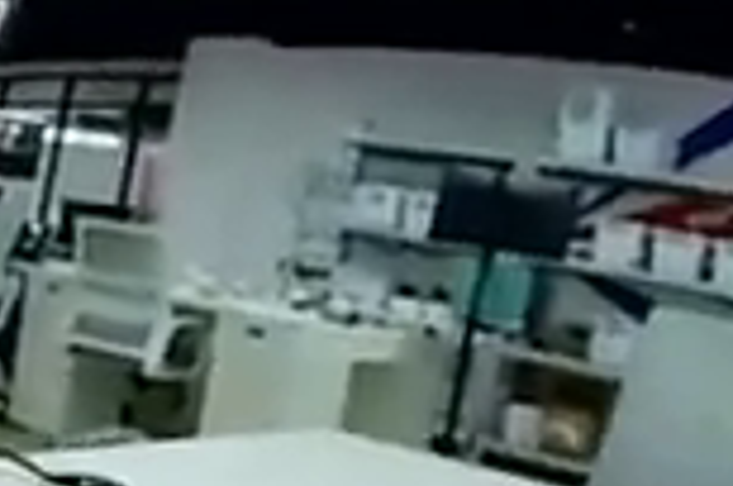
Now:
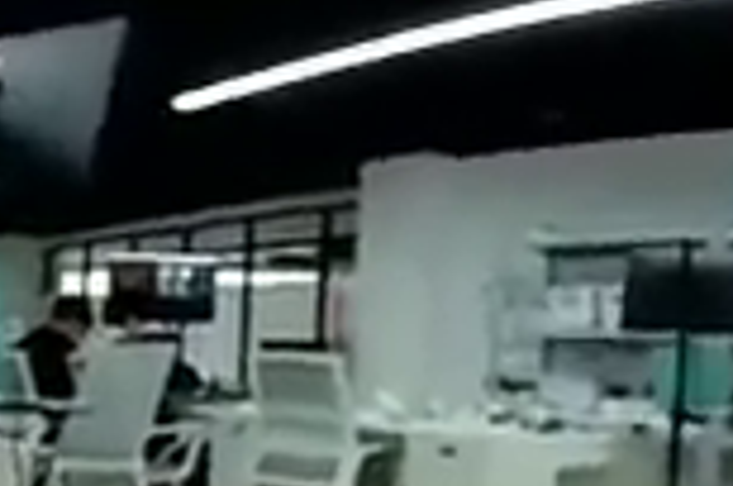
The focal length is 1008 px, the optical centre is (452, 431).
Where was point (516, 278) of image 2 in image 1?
[324, 170]
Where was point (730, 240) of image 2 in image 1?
[539, 166]
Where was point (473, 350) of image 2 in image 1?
[274, 233]
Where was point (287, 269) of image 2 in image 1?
[95, 129]
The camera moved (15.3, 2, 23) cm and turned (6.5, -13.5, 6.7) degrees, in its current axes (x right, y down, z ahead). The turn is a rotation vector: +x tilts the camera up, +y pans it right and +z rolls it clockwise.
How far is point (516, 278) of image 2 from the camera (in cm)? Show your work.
Match in image 1: (324, 170)
Lens distortion: too large to triangulate
Estimated depth ≈ 547.5 cm
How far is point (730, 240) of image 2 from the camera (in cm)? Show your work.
Match in image 1: (539, 166)
Lens distortion: too large to triangulate
Estimated depth ≈ 505.0 cm
